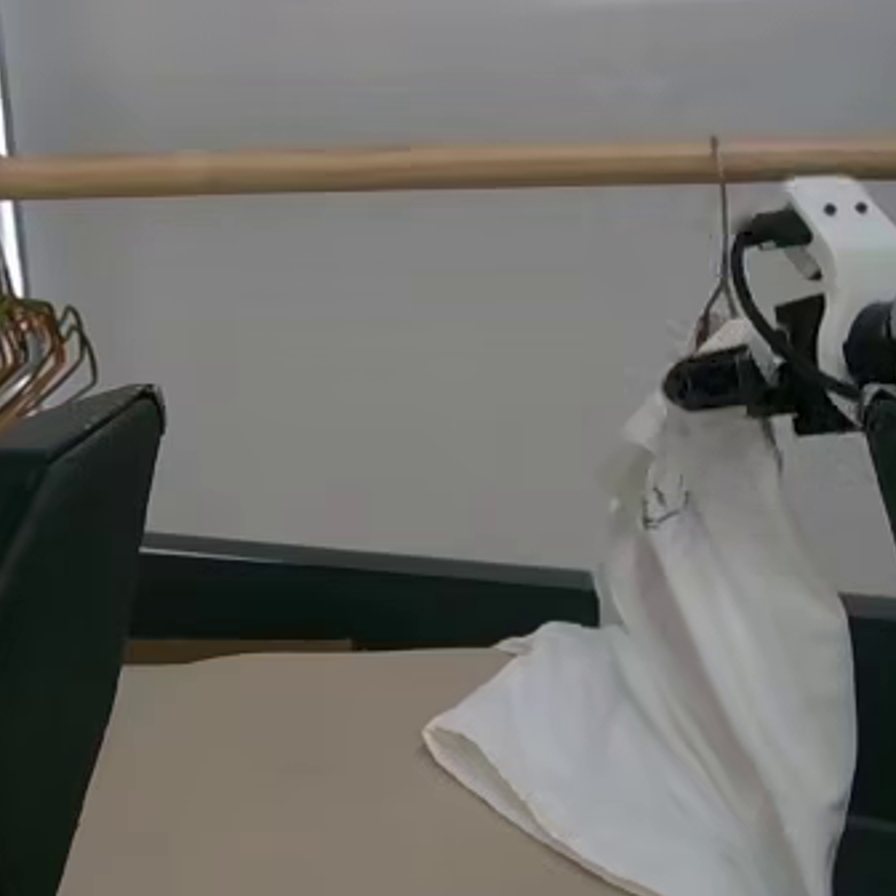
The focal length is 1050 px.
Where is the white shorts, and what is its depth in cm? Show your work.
Position in the image: (716, 604)
Opposite edges: (606, 879), (817, 562)
Apparent size = √((817 − 606)² + (879 − 562)²) = 381 px
True size ≈ 18.3 cm
Depth = focal length × true size ÷ apparent size = 1050 × 18.3 ÷ 381 = 50.4 cm
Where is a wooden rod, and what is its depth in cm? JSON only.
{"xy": [438, 164], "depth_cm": 66.1}
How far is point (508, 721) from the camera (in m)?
0.570
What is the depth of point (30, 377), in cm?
74.3
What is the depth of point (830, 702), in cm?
50.1
